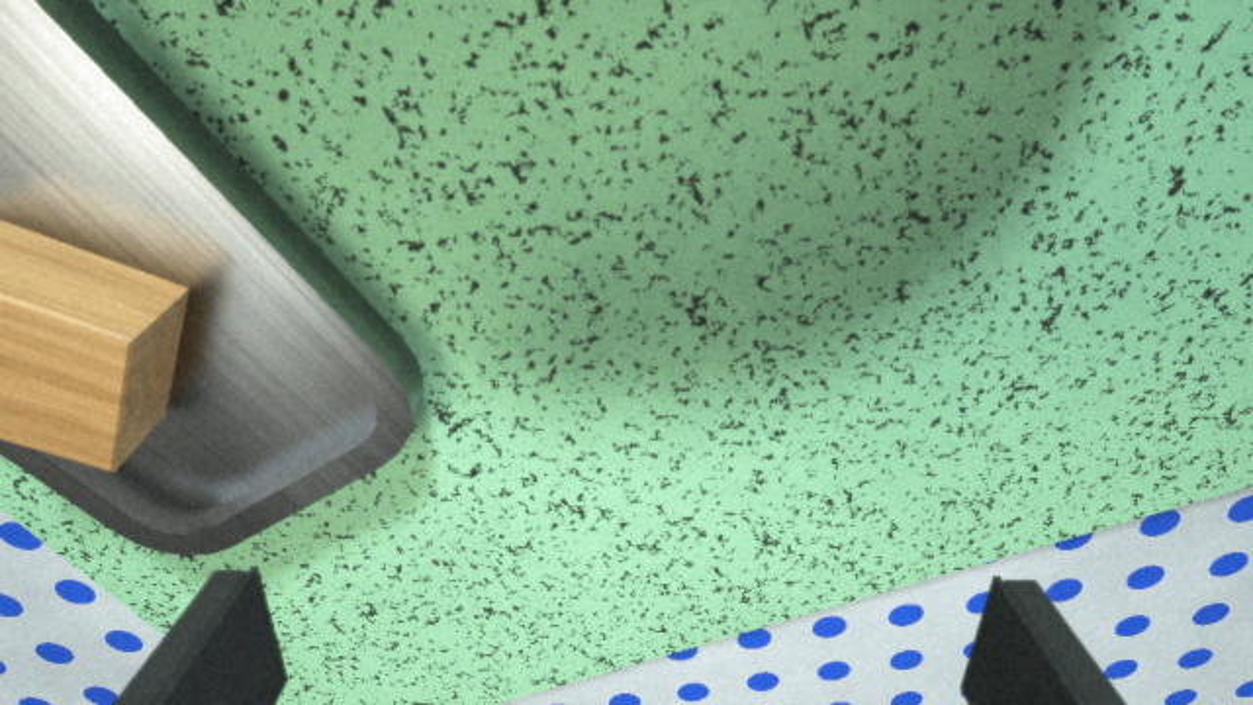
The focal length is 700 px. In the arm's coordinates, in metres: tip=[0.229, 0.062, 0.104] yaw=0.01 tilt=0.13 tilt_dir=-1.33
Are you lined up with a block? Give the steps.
Block: pixel (83, 349)
Going straight down, the gripper lands at: (617, 361)
Offset right in the image ≈ -0.088 m
Offset up in the image ≈ 0.018 m
Image right, in the arm's axes = (cos(yaw), sin(yaw)) = (cos(0.01), sin(0.01)) = (1.000, 0.010)
Image up, in the arm's axes = (-sin(yaw), cos(yaw)) = (-0.010, 1.000)
Move = offset right × image right + offset up × image up = -0.088 × (1.000, 0.010) + 0.018 × (-0.010, 1.000) = (-0.088, 0.017) m
Target = tip + move = (0.229, 0.062) + (-0.088, 0.017) = (0.141, 0.079) m
Distance to move = √((-0.088)² + 0.017²) = 0.090 m
Lined up (within 0.02 m)? 0.090 ≥ 0.02, so no
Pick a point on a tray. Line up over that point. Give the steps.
Tray: pixel (237, 347)
Going straight down, the gripper lands at: (617, 361)
Offset right in the image ≈ -0.074 m
Offset up in the image ≈ 0.006 m
Image right, in the arm's axes = (cos(yaw), sin(yaw)) = (cos(0.01), sin(0.01)) = (1.000, 0.010)
Image up, in the arm's axes = (-sin(yaw), cos(yaw)) = (-0.010, 1.000)
Move = offset right × image right + offset up × image up = -0.074 × (1.000, 0.010) + 0.006 × (-0.010, 1.000) = (-0.074, 0.005) m
Target = tip + move = (0.229, 0.062) + (-0.074, 0.005) = (0.155, 0.067) m
Distance to move = √((-0.074)² + 0.005²) = 0.074 m
Already lined up (within 0.02 m)? 0.074 ≥ 0.02, so no
